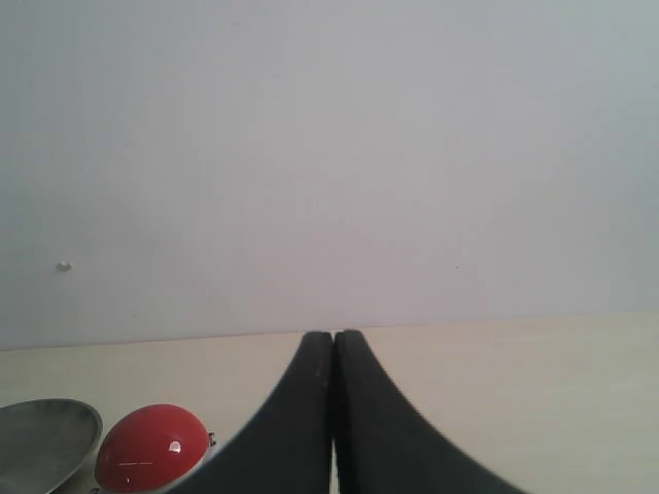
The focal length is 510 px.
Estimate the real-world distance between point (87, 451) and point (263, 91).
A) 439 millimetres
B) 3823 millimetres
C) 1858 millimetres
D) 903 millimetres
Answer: A)
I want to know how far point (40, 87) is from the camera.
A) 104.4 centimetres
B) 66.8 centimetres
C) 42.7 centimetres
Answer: B)
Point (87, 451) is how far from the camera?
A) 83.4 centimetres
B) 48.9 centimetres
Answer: B)
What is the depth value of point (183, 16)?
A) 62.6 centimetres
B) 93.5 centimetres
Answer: A)
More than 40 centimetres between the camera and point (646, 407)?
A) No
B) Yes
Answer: B)
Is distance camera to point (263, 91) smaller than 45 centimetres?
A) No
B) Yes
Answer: A)
